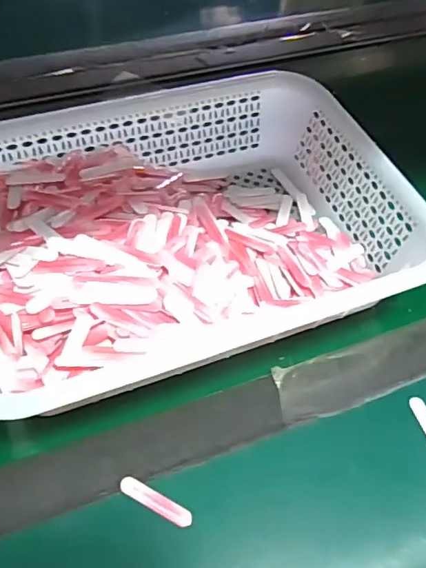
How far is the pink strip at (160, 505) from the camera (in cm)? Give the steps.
Edge pixels: (120, 481), (191, 524)
True span ≈ 5.4 cm
Span in pixels = √((191 - 120)² + (524 - 481)²) = 83 px
Focal length ≈ 520 px
Depth = focal length · true span / span in pixels = 520 · 5.4 / 83 = 33.8 cm
